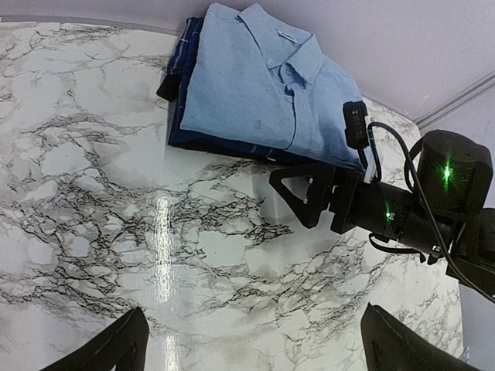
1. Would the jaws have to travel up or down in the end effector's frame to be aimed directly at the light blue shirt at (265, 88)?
up
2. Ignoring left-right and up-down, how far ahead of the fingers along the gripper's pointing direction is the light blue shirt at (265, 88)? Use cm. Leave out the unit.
24.7
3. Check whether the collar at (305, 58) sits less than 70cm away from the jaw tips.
Yes
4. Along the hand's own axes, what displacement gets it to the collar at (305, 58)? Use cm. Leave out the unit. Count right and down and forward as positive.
7.5, -12.0, 32.9
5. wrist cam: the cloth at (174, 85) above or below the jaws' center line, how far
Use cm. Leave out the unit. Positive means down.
-8.2
